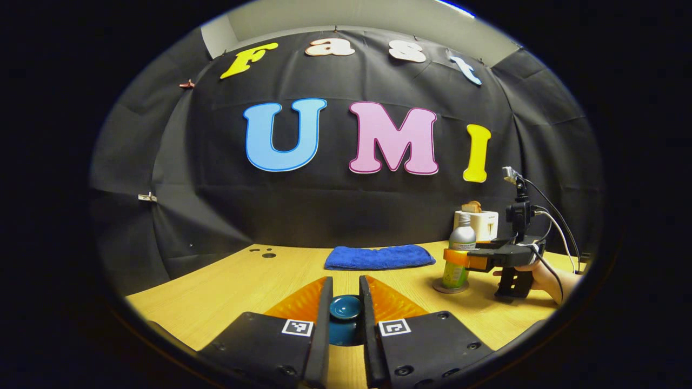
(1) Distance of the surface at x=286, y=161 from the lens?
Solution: around 23.5in
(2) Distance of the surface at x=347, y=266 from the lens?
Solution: around 19.6in
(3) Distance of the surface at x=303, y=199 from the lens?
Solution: around 25.2in
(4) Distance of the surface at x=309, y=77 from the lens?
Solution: around 22.1in
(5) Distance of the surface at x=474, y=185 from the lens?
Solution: around 25.2in
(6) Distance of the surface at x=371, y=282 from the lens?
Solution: around 4.9in
